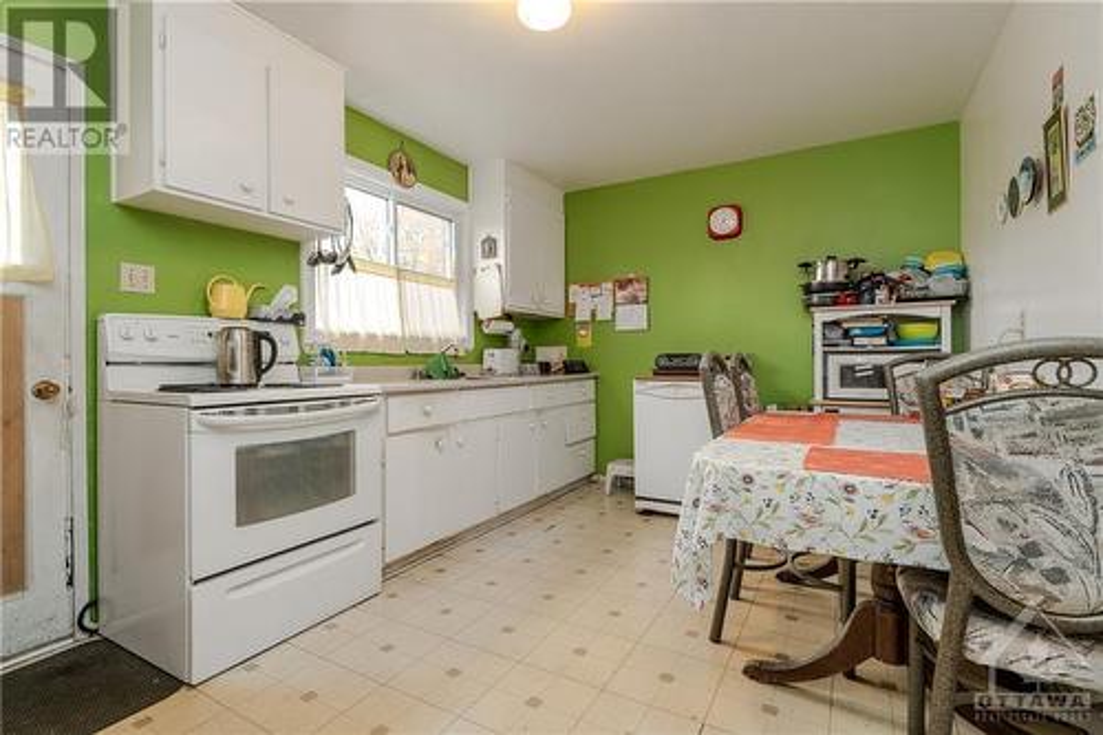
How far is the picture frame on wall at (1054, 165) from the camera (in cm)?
174.5
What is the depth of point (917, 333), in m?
3.061
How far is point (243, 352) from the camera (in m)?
1.982
